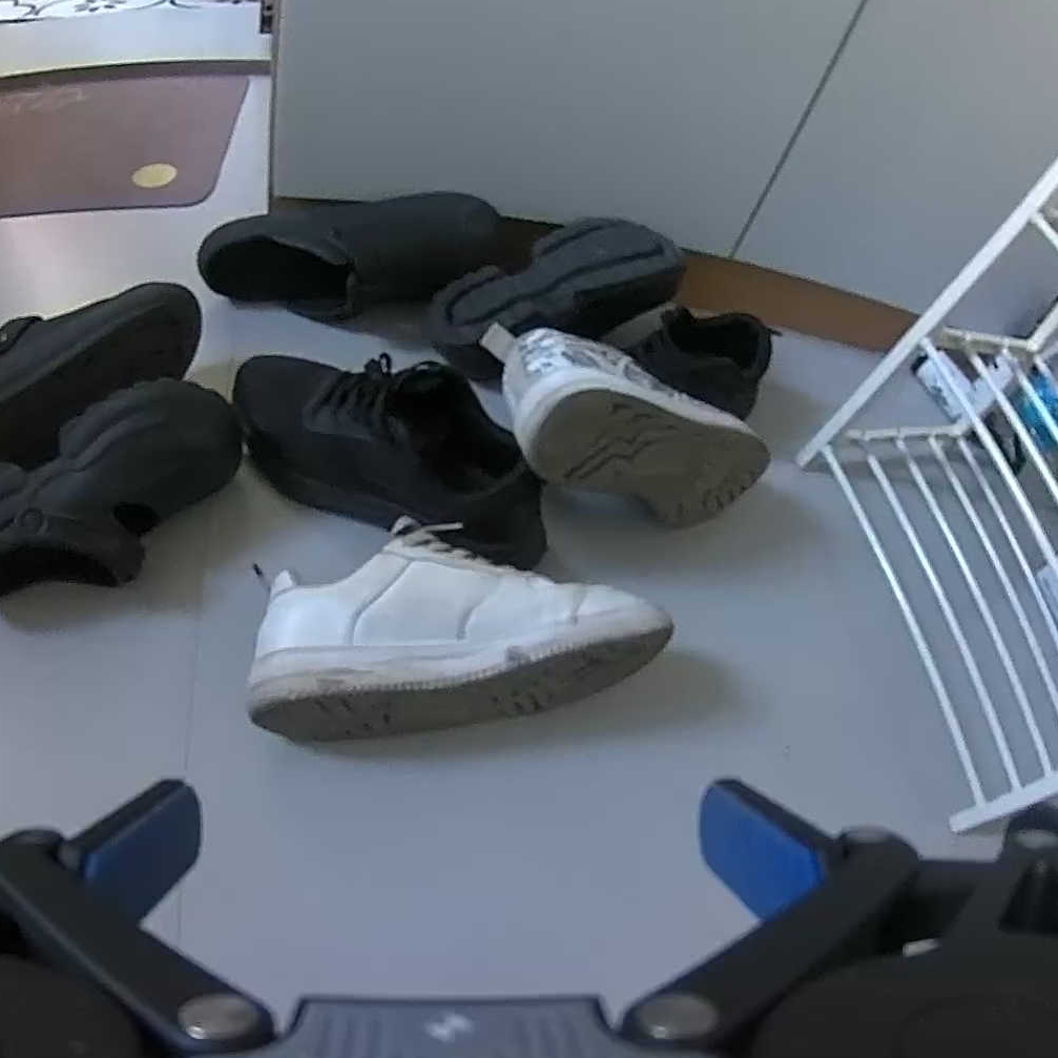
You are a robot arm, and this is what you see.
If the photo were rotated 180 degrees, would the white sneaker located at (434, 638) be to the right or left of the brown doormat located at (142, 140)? Left
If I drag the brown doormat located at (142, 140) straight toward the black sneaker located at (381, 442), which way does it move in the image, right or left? Right
